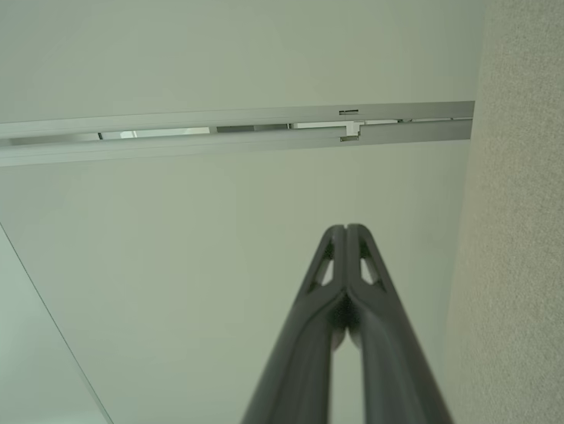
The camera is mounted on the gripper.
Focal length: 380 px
[request] From the camera's point of view, which is nearer: point (191, 344) or point (453, 228)?
[reply] Going with point (453, 228).
[request] From the camera's point of view, which is nearer: point (407, 181) or point (45, 354)?
[reply] Going with point (407, 181).
[request] From the camera's point of view, which is nearer: point (131, 40) or point (22, 155)?
[reply] Going with point (131, 40).
[request] What depth does the camera see point (88, 248) at? No need to be exact.
[reply] 883 mm.
[request] how far point (191, 344) from point (45, 354)
No need to be exact.
[reply] Looks like 389 mm.
